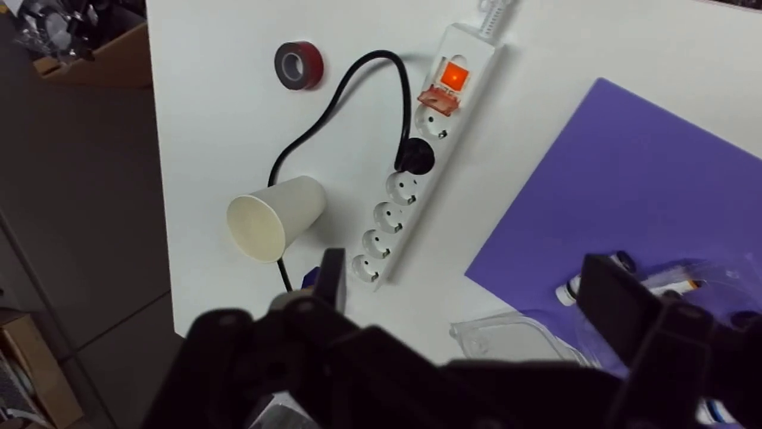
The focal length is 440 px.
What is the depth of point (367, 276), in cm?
55.9
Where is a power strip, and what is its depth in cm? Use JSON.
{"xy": [469, 51], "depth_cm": 38.8}
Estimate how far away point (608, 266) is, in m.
0.14
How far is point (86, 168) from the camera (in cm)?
125.3
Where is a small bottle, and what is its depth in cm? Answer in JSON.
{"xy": [567, 291], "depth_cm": 45.6}
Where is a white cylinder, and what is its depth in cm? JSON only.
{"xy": [274, 213], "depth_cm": 48.8}
